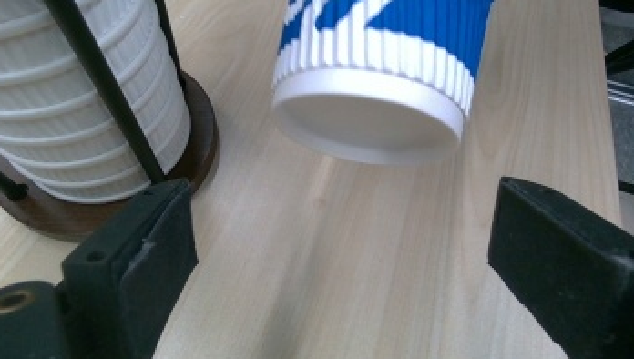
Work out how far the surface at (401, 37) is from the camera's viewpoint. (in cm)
About 9.3 cm from the camera.
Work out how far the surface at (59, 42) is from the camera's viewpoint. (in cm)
About 10.3 cm from the camera.
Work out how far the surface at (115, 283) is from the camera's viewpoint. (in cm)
About 6.2 cm from the camera.
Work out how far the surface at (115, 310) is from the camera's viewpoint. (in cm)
About 6.3 cm from the camera.
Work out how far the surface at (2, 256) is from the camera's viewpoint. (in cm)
About 16.5 cm from the camera.
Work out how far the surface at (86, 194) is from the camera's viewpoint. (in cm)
About 16.3 cm from the camera.
